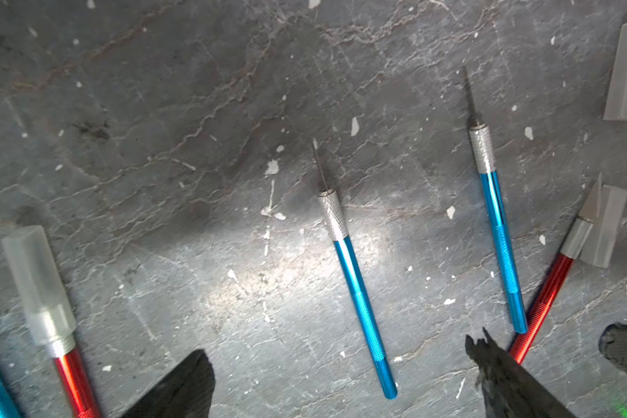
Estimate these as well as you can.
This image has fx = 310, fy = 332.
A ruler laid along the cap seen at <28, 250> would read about 40 mm.
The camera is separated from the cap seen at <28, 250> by 108 mm.
